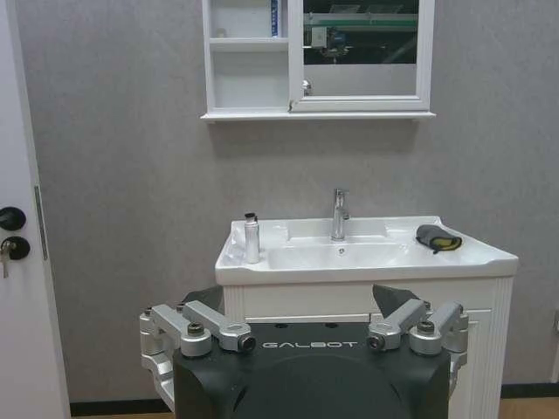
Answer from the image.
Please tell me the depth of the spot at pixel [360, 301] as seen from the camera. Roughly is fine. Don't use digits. Eighty-eight centimetres.
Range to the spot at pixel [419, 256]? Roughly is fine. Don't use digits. One hundred twelve centimetres.
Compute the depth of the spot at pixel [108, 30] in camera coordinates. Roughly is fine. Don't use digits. One hundred seventeen centimetres.
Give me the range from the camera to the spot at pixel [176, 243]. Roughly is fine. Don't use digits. One hundred thirty-one centimetres.
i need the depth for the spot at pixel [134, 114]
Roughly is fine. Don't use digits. One hundred twenty-two centimetres.
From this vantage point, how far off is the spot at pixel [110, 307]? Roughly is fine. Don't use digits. One hundred thirty-six centimetres.
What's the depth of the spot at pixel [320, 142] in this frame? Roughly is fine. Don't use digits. One hundred twenty-seven centimetres.
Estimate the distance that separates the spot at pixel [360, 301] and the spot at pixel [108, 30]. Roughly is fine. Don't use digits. One hundred twenty centimetres.
